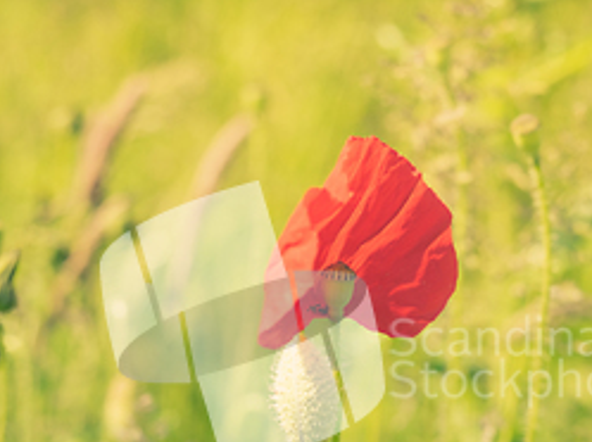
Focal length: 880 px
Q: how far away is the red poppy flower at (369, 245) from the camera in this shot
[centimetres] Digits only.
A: 20.6
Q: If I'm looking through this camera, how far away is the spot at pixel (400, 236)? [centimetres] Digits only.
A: 20.8
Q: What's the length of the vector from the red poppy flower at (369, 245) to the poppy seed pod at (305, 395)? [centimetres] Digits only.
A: 3.8
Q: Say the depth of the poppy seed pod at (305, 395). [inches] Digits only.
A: 8.1
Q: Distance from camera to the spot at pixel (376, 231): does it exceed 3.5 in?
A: yes
